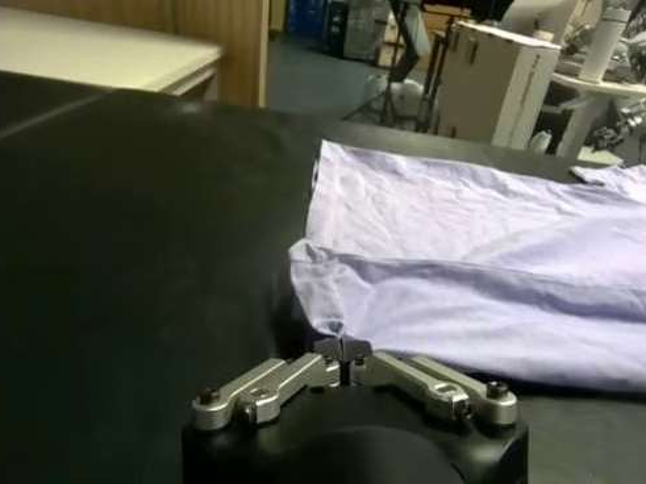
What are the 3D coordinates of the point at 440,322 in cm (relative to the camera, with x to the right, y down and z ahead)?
(7.3, 5.0, 26.9)

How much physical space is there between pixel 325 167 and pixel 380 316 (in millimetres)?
217

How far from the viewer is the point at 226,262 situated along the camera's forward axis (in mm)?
296

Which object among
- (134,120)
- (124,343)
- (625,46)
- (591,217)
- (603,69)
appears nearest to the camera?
(124,343)

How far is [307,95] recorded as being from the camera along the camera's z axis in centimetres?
403.3

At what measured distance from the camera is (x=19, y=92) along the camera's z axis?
1.755 feet

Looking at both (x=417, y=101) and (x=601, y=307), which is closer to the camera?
(x=601, y=307)

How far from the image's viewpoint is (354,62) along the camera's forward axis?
5.83 m

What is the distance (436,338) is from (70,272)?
0.23m

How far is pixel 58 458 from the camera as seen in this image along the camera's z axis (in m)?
0.17

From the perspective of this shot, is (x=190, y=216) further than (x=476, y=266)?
Yes

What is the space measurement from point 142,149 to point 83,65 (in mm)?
423

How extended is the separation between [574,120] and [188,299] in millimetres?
1585

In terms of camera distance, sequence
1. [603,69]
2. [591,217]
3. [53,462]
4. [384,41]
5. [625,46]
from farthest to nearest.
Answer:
[384,41], [625,46], [603,69], [591,217], [53,462]

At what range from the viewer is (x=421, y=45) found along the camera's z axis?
336.2 cm

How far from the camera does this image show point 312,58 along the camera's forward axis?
562.2 cm

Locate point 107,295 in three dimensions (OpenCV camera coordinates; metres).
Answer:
(-0.126, 0.031, 0.251)

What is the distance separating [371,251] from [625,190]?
1.295 ft

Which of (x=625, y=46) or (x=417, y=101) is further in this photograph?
(x=417, y=101)

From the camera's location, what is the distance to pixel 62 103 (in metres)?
0.53

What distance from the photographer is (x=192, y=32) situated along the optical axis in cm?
124.3

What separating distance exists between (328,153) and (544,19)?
2273 mm

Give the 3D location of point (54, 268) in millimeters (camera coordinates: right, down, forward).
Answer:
(-166, 17, 265)
